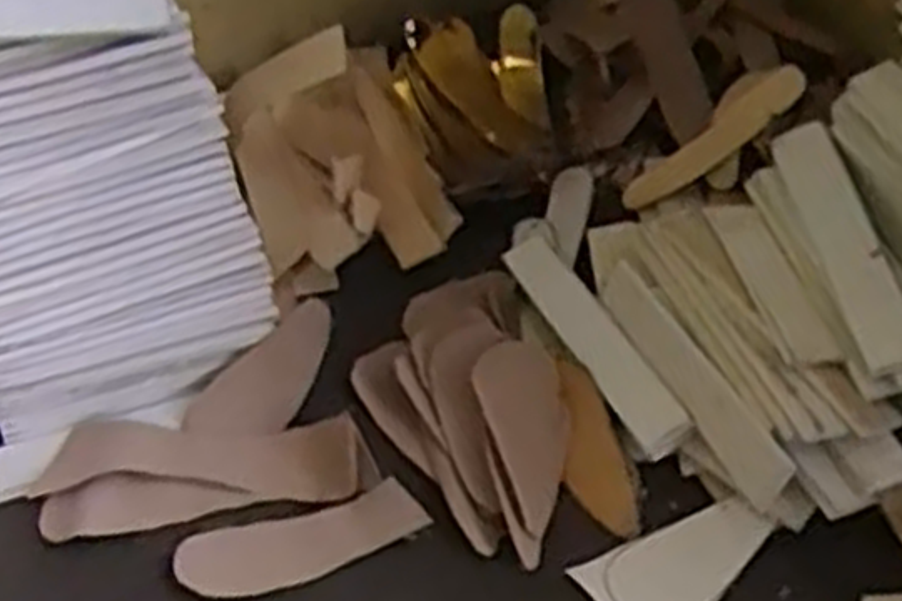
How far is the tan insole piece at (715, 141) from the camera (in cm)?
50.5
